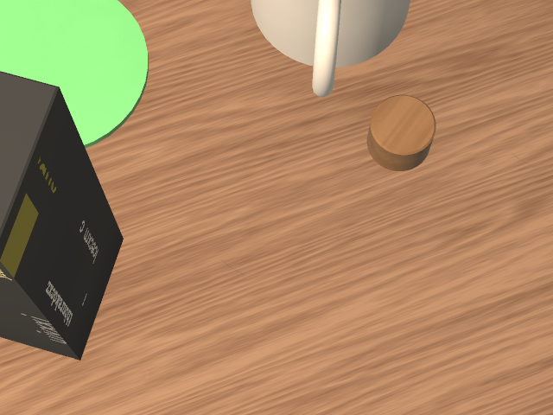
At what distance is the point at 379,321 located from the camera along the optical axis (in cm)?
52.6

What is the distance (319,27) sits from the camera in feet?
1.60

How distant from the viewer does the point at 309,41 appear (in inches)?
21.53

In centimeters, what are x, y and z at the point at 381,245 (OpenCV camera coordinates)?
(5.0, 1.8, 53.8)

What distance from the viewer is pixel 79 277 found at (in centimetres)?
47.5

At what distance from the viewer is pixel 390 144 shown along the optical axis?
1.741 ft

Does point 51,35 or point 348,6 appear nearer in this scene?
point 348,6

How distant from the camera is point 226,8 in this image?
581 millimetres

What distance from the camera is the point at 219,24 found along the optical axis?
578mm

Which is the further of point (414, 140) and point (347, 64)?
point (347, 64)

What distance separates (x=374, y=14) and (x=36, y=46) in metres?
0.17

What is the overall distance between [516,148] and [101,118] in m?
0.21

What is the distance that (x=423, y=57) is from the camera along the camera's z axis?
22.50 inches

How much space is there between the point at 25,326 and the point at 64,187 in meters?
0.09

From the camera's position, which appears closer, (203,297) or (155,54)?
(203,297)

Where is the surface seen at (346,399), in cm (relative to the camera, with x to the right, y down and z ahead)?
(3.2, 8.8, 51.3)

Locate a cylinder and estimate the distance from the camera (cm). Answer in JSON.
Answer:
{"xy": [401, 132], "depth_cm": 53.3}

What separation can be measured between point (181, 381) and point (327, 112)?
152 mm
